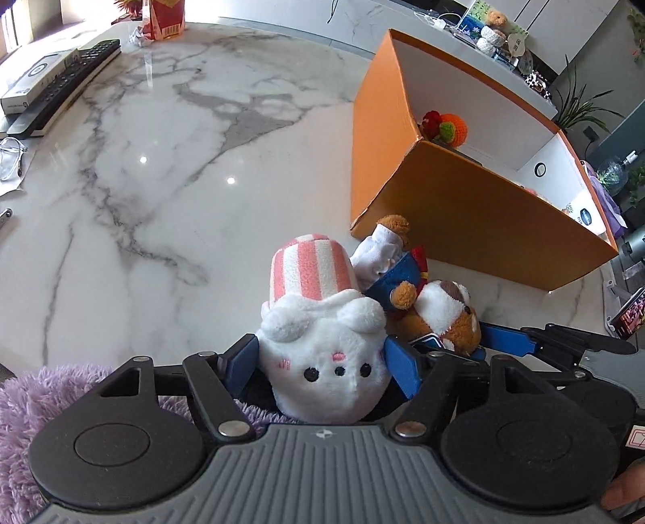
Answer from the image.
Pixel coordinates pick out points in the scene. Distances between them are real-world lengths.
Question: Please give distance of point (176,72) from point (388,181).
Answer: ~282 millimeters.

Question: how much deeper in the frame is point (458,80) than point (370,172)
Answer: ~62 millimeters.

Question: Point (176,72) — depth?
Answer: ~255 millimeters.

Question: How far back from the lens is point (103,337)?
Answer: ~146 millimeters.

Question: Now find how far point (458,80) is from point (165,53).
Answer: ~359 millimeters.

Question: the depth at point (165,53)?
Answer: ~267 millimeters.

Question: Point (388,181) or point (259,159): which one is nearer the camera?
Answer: Point (388,181).

